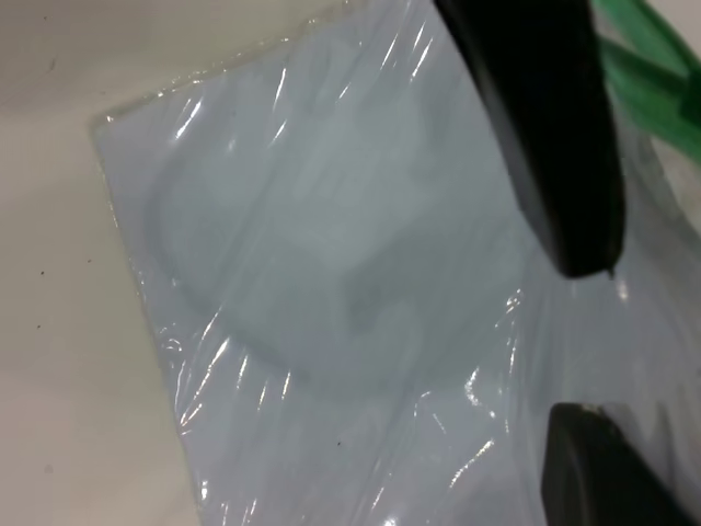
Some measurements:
Q: What's the depth of the point at 31,63 in this frame? Reply in plain English.
A: 14.3 inches, roughly.
Q: In the actual world, the point at 231,403 is how far from the point at 31,63? Reply in plain English.
A: Somewhere around 8.9 inches.
Q: What's the camera's distance to the point at 194,306? Reply in plain English.
A: Roughly 11.6 inches.
Q: what depth is the point at 263,358 at
Reply in plain English.
A: The point at 263,358 sits about 11.0 inches away.
Q: how far is the point at 71,375 from the point at 217,272 in real life
Reply in plain English.
A: Estimated: 3.0 inches.
Q: From where this photo was taken, how far away is the point at 231,403? Reply in plain English.
A: It's roughly 10.8 inches from the lens.
Q: Depth estimate for the point at 123,369, please. Reply in plain English.
A: 11.3 inches, roughly.
